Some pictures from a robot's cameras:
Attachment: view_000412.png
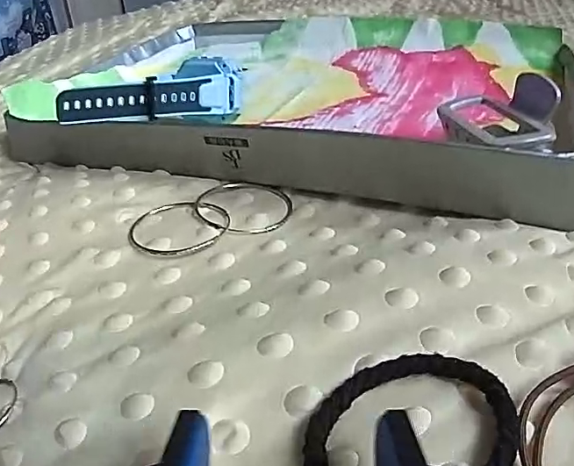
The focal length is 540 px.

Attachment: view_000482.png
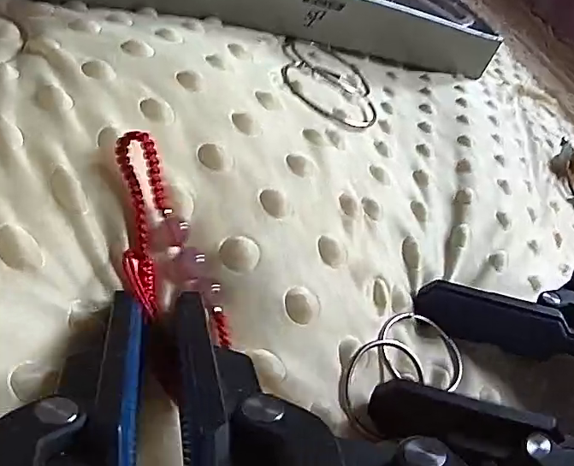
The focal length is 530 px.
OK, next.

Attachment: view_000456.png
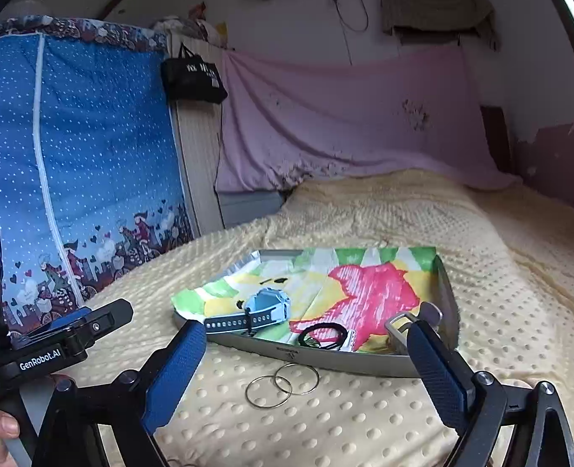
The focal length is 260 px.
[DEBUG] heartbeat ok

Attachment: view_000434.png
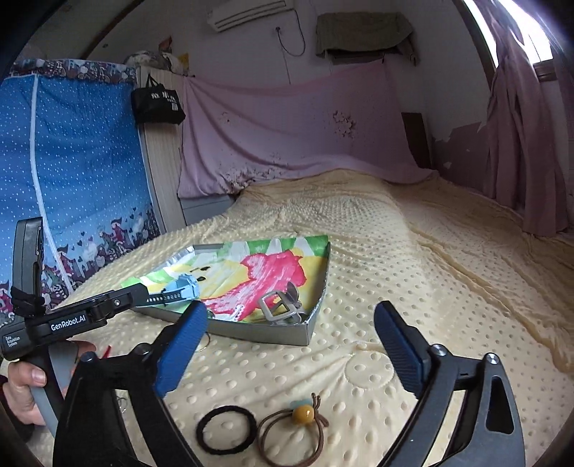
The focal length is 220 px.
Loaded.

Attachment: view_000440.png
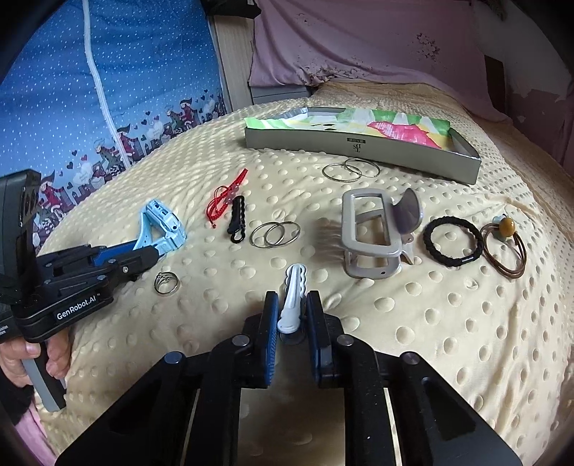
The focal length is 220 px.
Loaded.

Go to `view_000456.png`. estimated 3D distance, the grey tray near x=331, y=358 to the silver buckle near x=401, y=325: 0.083 m
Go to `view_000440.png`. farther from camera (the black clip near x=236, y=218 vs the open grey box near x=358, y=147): The open grey box
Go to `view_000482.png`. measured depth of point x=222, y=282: 0.127 m
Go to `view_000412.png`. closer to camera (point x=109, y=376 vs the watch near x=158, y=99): Point x=109, y=376
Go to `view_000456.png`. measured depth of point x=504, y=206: 0.796 m
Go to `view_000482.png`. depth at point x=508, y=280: 0.189 m
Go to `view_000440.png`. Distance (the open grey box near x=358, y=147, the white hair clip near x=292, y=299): 0.212 m
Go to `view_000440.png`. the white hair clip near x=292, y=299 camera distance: 0.118 m
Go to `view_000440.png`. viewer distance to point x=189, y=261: 0.166 m
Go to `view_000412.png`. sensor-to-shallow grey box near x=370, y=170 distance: 0.231 m
